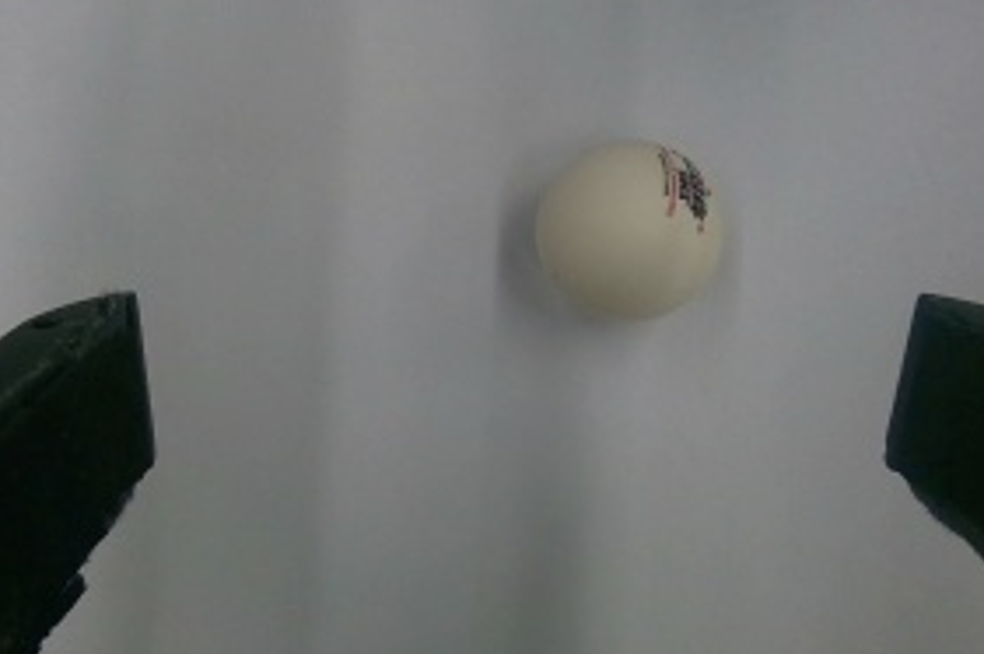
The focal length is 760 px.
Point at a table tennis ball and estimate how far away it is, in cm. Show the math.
Location: (628, 229)
Opposite edges: (537, 229), (719, 229)
Size in pixels = 719 − 537 = 182 px
Actual size ≈ 3.8 cm
Distance from the camera = focal length × actual size / size in pixels = 760 × 3.8 / 182 = 15.9 cm
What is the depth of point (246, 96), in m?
0.21
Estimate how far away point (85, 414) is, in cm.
7.4
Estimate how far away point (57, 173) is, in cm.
21.5
